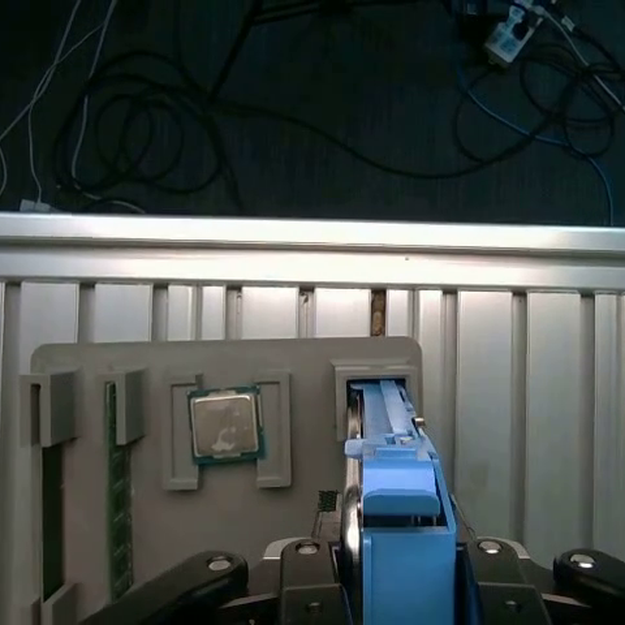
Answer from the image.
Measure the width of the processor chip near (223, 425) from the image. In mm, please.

36

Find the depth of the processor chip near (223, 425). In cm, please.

26.0

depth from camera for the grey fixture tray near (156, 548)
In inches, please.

10.5

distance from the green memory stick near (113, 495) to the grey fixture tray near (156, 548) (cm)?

3.9

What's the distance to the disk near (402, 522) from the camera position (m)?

0.115

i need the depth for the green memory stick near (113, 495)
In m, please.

0.252

